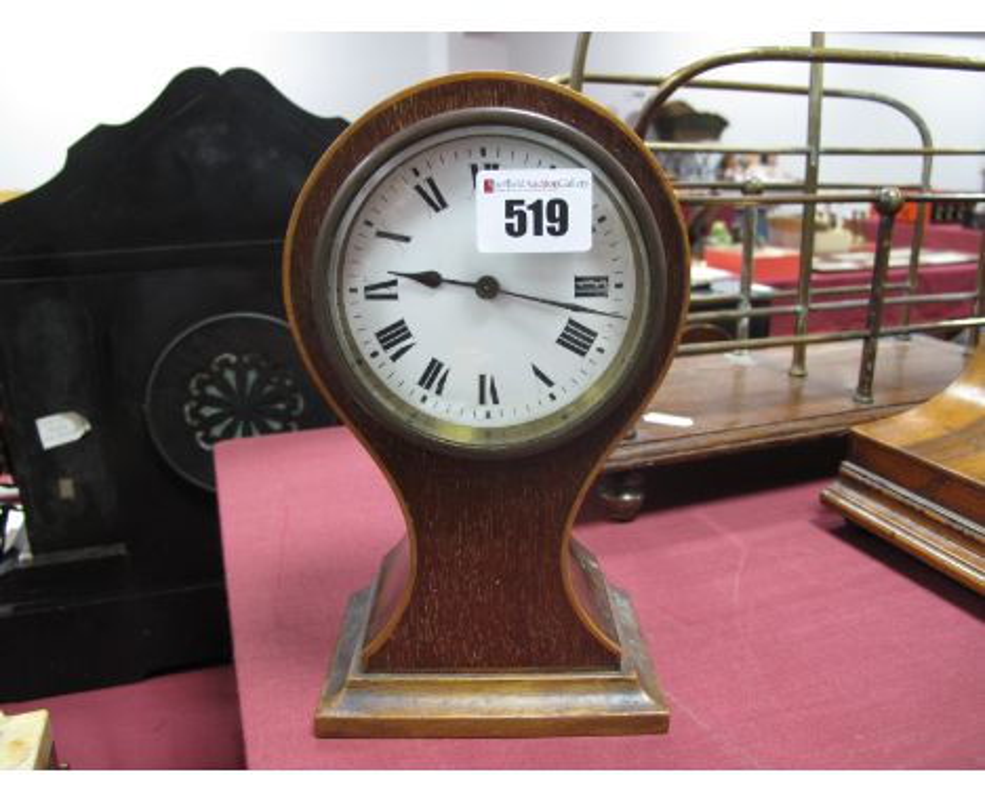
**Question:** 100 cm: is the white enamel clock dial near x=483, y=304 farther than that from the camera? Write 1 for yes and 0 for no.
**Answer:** 0

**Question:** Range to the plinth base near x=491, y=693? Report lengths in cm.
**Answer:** The camera is 45.9 cm from the plinth base near x=491, y=693.

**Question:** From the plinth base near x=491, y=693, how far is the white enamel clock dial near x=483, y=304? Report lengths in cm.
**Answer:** Estimated: 14.2 cm.

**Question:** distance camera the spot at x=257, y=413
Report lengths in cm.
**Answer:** I'd say 82.9 cm.

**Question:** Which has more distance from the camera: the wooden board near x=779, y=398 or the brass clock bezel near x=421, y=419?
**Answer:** The wooden board is deeper.

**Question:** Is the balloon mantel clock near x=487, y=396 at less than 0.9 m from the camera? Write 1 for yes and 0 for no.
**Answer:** 1

